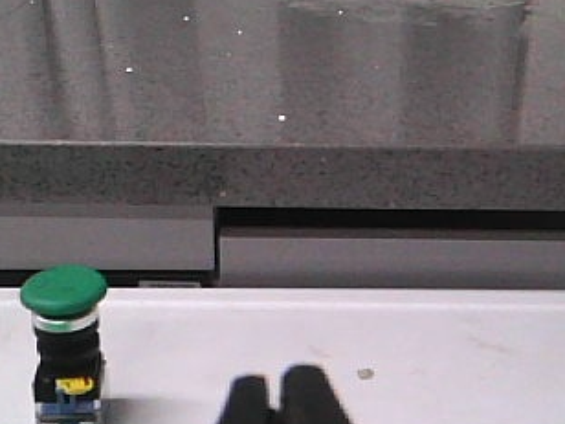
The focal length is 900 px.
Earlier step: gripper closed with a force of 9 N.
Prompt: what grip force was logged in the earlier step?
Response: 9 N

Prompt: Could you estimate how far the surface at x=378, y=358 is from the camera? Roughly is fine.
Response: 50 centimeters

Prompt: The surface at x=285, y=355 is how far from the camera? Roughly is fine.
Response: 50 centimeters

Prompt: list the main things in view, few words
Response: push button, gripper tips, white surface, speckled grey slab

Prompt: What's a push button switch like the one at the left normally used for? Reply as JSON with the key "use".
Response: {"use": "starting or triggering a machine or circuit by pressing it"}

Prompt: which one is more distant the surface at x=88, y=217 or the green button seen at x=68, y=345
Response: the surface at x=88, y=217

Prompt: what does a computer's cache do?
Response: It keeps frequently used data close at hand so it can be accessed faster.

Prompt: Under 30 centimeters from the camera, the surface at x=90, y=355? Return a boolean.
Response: false

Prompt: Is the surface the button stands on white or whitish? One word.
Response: Yes

